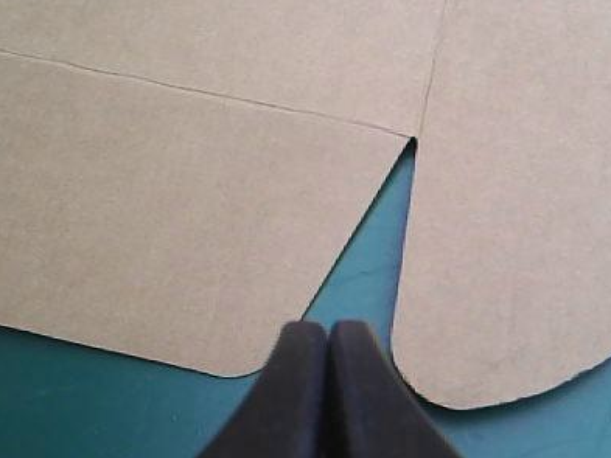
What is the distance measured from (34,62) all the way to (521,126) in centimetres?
16.7

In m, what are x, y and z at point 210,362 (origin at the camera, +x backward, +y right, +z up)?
(-0.224, -0.027, -0.038)

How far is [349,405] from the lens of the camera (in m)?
0.09

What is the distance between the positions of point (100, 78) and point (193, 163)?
48 millimetres

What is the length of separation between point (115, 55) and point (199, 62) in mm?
30

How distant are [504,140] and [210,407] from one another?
12.1 cm

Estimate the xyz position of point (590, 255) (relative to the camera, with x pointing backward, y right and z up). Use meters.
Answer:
(-0.228, 0.084, -0.008)

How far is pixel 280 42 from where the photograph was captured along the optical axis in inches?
10.28

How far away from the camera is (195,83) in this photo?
10.17 inches

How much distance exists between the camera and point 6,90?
0.26 meters

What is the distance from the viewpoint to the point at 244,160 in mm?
246

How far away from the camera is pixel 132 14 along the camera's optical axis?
0.887ft

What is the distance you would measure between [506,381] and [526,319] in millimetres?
19

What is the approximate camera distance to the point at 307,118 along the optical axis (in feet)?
0.82

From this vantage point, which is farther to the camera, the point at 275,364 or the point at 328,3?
the point at 328,3

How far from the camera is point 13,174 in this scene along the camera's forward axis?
25.1 cm

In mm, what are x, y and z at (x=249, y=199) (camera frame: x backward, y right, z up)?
(-242, -18, 9)

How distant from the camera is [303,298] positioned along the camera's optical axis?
23.0cm

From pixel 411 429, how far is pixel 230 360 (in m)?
0.14

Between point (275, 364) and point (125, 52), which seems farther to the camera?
point (125, 52)

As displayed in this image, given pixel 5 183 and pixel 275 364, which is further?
pixel 5 183
